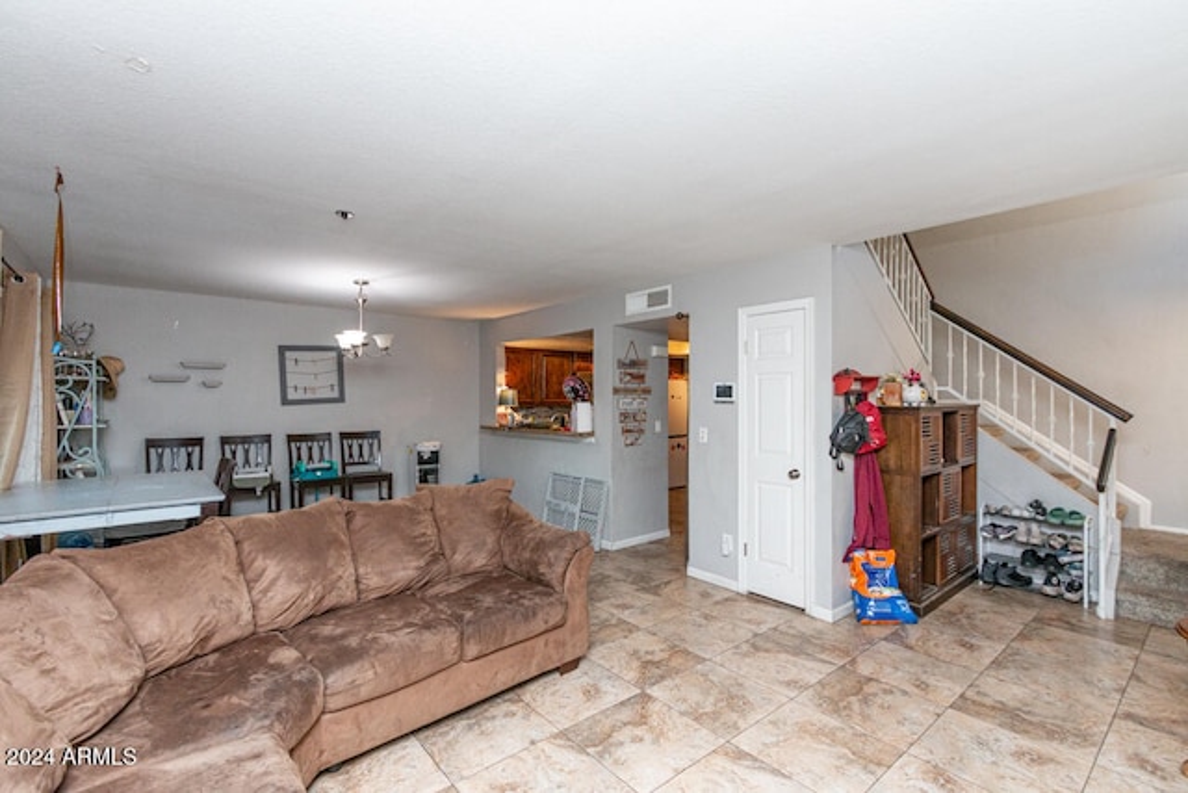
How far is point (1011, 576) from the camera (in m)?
4.156
